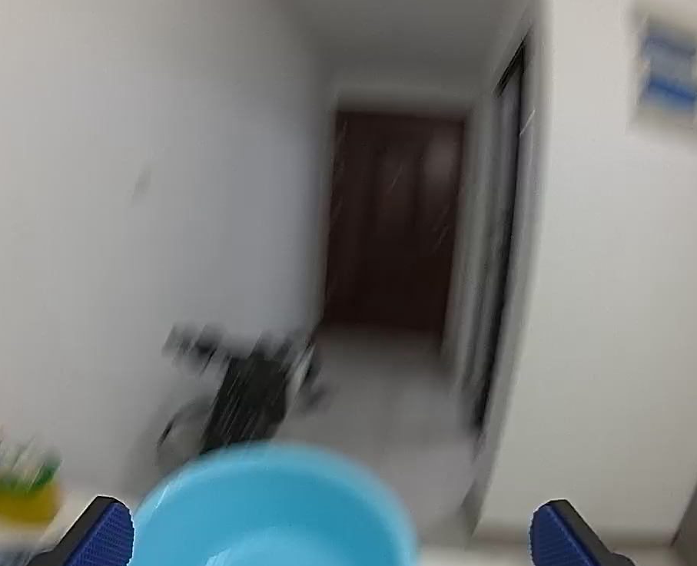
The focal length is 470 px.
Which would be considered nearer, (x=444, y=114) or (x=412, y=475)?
(x=412, y=475)

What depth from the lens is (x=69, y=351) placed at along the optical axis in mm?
1087

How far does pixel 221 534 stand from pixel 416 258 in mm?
3694

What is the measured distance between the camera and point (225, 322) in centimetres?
211.4

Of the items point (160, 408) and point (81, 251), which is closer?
point (81, 251)

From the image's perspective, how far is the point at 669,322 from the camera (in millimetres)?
1354

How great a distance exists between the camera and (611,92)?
128.8cm

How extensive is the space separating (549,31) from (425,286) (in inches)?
114.88

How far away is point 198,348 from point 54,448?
48.9 cm

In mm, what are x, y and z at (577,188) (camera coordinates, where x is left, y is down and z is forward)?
(-712, -319, 1349)

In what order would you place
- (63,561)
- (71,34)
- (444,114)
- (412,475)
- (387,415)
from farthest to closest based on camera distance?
(444,114)
(387,415)
(412,475)
(71,34)
(63,561)

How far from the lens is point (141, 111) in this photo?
1.346 meters

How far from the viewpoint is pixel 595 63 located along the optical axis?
4.208 feet

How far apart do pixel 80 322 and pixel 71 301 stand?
0.229ft

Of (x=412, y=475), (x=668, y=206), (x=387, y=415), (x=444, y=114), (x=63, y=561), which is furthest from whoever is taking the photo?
(x=444, y=114)

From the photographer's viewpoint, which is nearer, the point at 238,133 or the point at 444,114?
the point at 238,133

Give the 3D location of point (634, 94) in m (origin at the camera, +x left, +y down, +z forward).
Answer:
(-0.934, -0.662, 1.275)

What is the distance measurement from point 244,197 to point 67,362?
129.6 cm

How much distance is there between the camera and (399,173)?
3.978m

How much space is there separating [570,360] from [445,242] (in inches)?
105.39

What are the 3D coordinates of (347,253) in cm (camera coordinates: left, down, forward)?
(0.6, -25.3, 409.8)

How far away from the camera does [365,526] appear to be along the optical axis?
455mm

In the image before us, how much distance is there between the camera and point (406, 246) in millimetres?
4055
